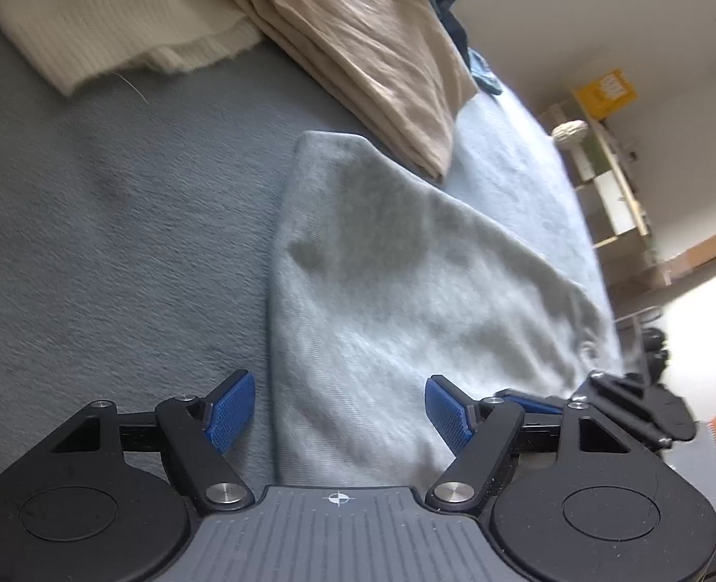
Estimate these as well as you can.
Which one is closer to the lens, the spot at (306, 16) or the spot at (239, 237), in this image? the spot at (239, 237)
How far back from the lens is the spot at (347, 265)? ~19.6 centimetres
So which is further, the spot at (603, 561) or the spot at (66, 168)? the spot at (66, 168)
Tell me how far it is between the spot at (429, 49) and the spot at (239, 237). ~26.8 centimetres
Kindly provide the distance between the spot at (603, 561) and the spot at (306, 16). ~31.4 centimetres
